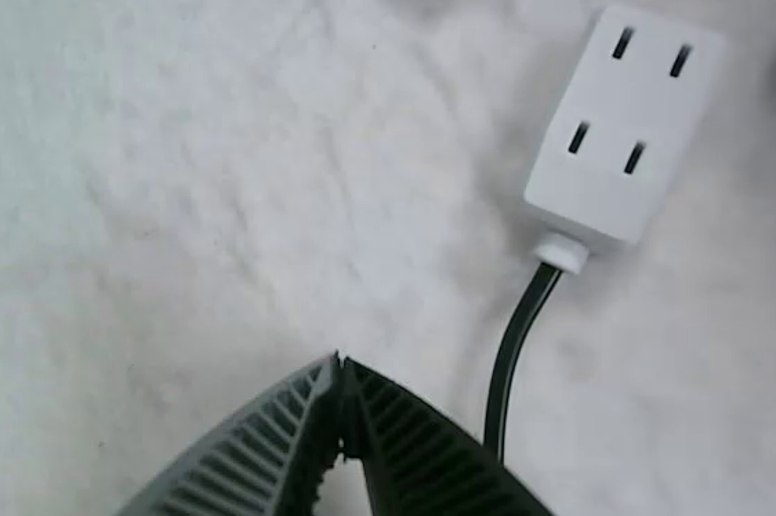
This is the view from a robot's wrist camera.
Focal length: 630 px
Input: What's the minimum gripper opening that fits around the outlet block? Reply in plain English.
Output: The outlet block is roughly 2.5 centimeters across.
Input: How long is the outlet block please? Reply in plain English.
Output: Measured end to end, the outlet block is approximately 4.5 centimeters.
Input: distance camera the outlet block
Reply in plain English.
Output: Measured from the camera, the outlet block is 12.1 centimeters away.
